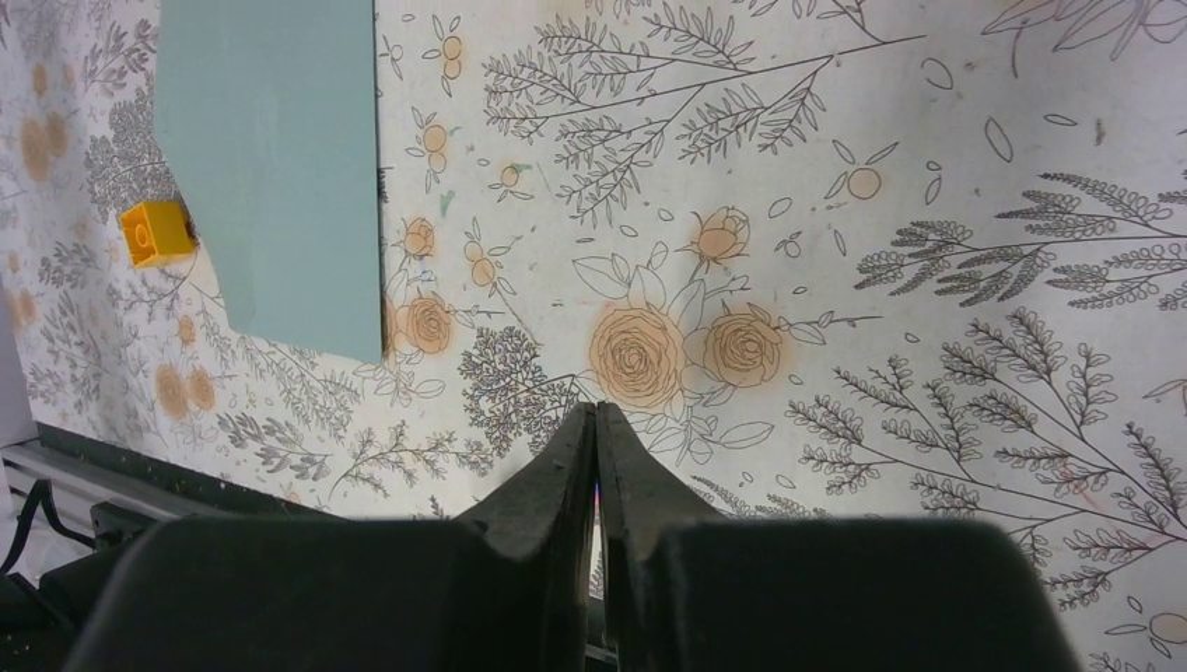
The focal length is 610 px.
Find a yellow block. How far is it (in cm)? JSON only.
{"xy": [158, 241], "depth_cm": 34.4}
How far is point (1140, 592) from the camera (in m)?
0.166
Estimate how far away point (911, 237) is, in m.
0.177
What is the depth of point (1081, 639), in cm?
17.5
